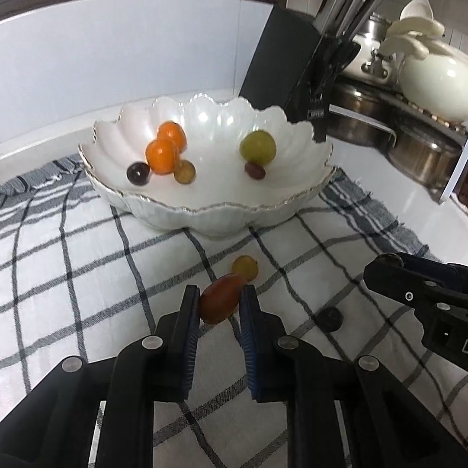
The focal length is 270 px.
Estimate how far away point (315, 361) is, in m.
0.07
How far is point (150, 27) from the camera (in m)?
0.32
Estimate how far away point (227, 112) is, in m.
0.39
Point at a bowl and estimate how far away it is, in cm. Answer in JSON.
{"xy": [235, 209], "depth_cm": 18.6}
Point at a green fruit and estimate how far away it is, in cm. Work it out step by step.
Pixel: (257, 148)
Endpoints: (242, 141), (276, 152)
Size in the image = sqrt((276 - 242)^2 + (152 - 141)^2) = 36 px
Real size ≈ 4.6 cm
Depth = focal length * real size / size in the image = 270 * 4.6 / 36 = 34.5 cm
